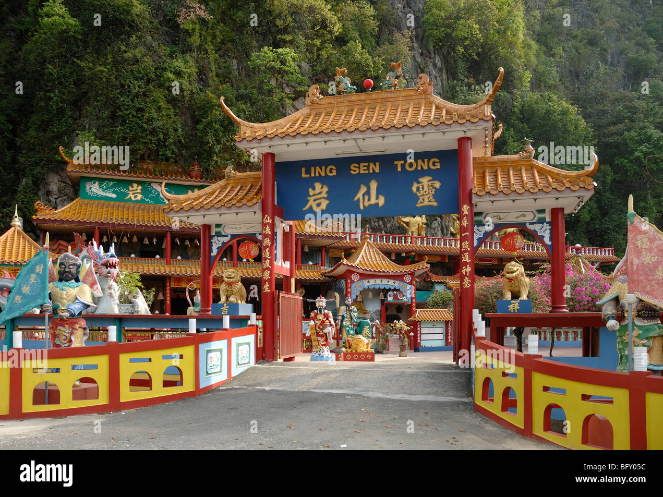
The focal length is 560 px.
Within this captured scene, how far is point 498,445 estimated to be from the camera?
18.7 feet

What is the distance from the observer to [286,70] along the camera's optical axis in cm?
3101

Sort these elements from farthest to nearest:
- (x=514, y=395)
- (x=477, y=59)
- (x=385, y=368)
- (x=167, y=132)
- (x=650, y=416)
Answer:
(x=477, y=59)
(x=167, y=132)
(x=385, y=368)
(x=514, y=395)
(x=650, y=416)

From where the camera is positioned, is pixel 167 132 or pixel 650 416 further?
pixel 167 132

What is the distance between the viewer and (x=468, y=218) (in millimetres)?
10588

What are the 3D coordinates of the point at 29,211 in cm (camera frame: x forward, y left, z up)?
(2705, 1466, 180)

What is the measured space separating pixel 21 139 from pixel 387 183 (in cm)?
2493

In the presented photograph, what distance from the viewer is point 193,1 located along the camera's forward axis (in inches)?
1214

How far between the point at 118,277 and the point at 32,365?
9.66 m

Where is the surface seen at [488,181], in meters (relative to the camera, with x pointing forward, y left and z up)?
(11.18, -3.16, 1.34)

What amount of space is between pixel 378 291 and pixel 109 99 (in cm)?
1633

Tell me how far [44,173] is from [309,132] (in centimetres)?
2204

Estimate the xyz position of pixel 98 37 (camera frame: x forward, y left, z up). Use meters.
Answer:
(28.61, 11.97, 10.82)

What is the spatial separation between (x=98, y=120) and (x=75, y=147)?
1777 mm

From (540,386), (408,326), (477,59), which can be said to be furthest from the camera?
(477,59)

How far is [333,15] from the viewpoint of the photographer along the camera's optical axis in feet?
108

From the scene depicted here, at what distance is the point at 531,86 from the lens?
1706 inches

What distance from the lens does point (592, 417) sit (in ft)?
19.5

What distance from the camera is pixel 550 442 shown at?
5.64 metres

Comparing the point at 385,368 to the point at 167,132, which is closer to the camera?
the point at 385,368

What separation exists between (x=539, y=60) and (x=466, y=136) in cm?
3822

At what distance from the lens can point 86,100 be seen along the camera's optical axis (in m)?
28.3

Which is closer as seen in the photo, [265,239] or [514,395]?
[514,395]
